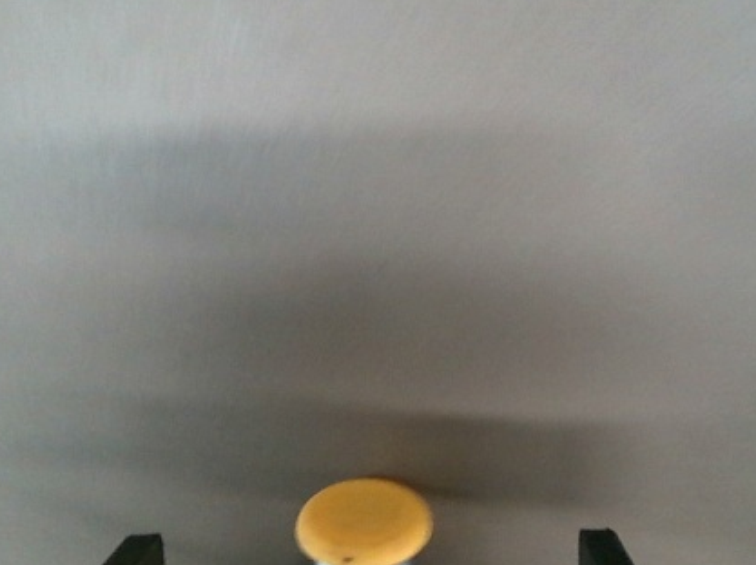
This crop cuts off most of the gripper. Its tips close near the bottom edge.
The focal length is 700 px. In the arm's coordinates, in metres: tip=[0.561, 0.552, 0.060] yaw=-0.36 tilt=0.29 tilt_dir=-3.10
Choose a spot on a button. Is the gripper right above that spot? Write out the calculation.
Button: at (363, 526)
Spot straight below the gripper: (429, 441)
Gap right in the image ≈ -0.014 m
Gap up in the image ≈ -0.019 m
Image right, in the arm's axes = (cos(yaw), sin(yaw)) = (cos(-0.36), sin(-0.36)) = (0.936, -0.352)
Image up, in the arm's axes = (-sin(yaw), cos(yaw)) = (0.352, 0.936)
Move = gap right × image right + gap up × image up = -0.014 × (0.936, -0.352) + (-0.019) × (0.352, 0.936) = (-0.020, -0.013) m
New position = tip + move = (0.561, 0.552) + (-0.020, -0.013) = (0.541, 0.539) m
Distance to move = √((-0.020)² + (-0.013)²) = 0.024 m
Lined up (within 0.02 m)? 0.024 ≥ 0.02, so no
